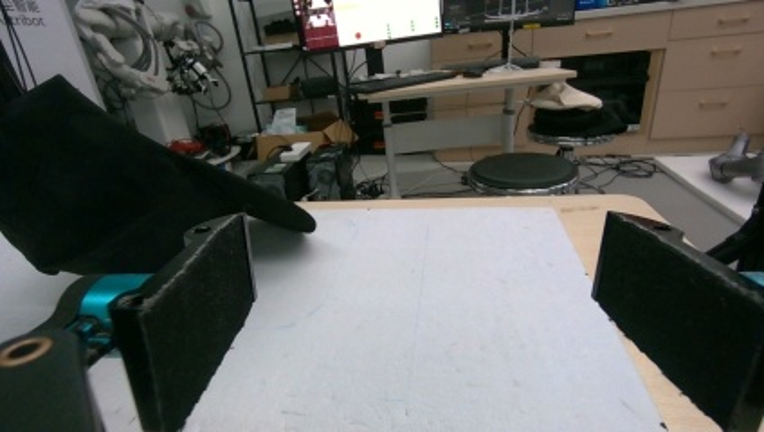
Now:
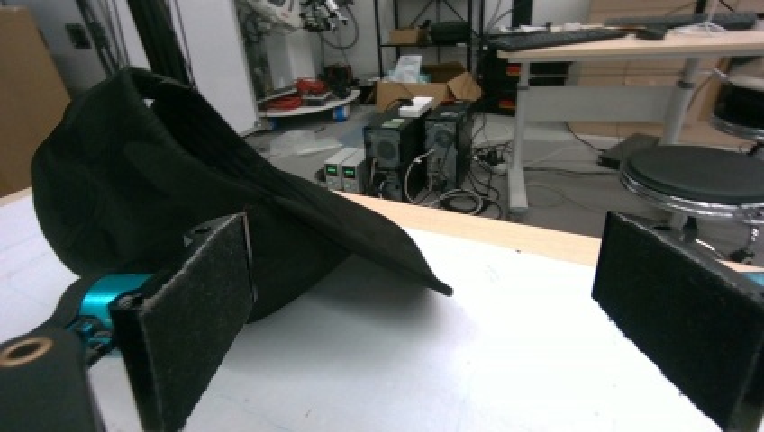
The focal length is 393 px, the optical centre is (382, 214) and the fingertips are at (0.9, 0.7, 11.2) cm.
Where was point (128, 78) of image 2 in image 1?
[64, 81]
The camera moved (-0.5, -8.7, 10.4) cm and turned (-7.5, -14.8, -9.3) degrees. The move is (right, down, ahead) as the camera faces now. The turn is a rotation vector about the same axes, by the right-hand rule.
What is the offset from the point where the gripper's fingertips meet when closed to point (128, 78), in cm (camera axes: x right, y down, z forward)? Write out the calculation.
Match in image 1: (64, 81)
Lens distortion: small
Without the rotation = (64, 81) rotated by (7.5, 14.8, 9.3) degrees = (219, 7)
Disparity in x = 219 - 128 = 91 px
Pixels from centre = 219 - 382 = -163 px
Depth = (focal length · move right - pixels from centre · move ahead) / disparity = (393 · (-0.5) - (-163) · 10.4) / 91 = (-196.5 - (-1695.2)) / 91 = 1498.7 / 91 = 16.5 cm
Right of the camera ≈ -10.8 cm
Down from the camera ≈ -5.8 cm
Offset = (right, down, depth) - fingertips = (-10.8, -5.8, 16.5) - (0.9, 0.7, 11.2) = (-11.7, -6.5, 5.3) cm
Between the fingers? no
